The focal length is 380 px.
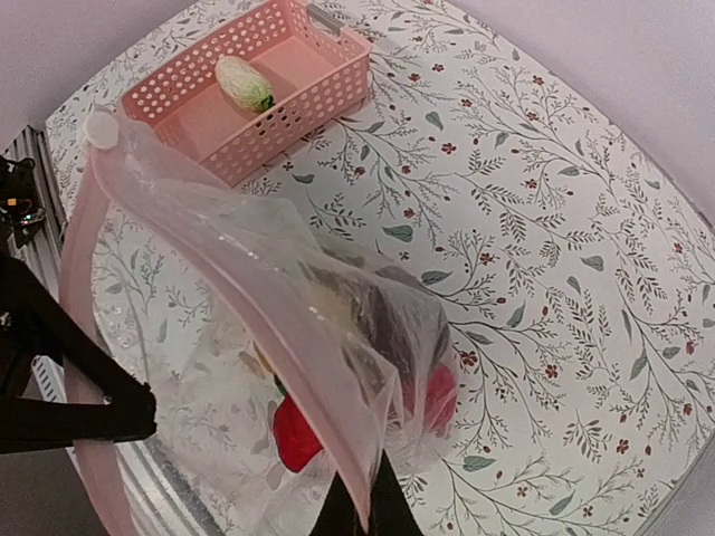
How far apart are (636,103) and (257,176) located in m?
0.514

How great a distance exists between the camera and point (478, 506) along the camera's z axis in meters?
0.311

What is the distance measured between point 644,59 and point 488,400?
0.451 metres

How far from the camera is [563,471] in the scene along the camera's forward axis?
0.311 meters

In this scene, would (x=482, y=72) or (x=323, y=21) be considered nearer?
(x=323, y=21)

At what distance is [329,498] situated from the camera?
2.67 inches

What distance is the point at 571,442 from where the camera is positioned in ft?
1.050

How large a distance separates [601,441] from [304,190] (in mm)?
434

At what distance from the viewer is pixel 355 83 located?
1.392 ft

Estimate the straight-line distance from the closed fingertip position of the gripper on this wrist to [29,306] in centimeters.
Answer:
12.3

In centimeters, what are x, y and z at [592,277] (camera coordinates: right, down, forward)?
(25.9, 1.3, 36.9)

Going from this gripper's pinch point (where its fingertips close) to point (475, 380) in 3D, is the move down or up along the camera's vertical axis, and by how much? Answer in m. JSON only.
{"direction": "down", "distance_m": 0.060}

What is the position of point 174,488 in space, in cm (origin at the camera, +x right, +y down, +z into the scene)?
(-20.4, 24.7, 33.8)

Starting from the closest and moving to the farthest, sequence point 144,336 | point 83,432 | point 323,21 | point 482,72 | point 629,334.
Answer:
point 83,432, point 629,334, point 144,336, point 323,21, point 482,72

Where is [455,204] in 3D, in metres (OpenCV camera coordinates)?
(0.106, -0.067, 0.409)

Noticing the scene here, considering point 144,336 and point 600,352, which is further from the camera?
point 144,336

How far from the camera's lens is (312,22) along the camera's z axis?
17.55 inches

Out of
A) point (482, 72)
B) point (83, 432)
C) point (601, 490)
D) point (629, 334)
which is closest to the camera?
point (83, 432)

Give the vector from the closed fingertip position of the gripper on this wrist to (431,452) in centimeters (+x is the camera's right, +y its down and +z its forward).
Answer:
(6.9, 12.9, 24.0)

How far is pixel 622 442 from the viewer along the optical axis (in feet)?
1.020

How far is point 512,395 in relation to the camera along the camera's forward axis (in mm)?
343

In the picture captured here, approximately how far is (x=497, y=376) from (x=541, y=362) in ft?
0.162

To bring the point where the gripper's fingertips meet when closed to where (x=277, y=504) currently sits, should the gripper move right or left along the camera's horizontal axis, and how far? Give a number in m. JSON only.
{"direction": "left", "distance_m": 0.084}

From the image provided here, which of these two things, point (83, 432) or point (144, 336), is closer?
point (83, 432)

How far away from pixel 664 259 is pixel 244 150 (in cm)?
51.9

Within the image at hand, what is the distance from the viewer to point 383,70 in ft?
1.575

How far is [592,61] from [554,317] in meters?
0.358
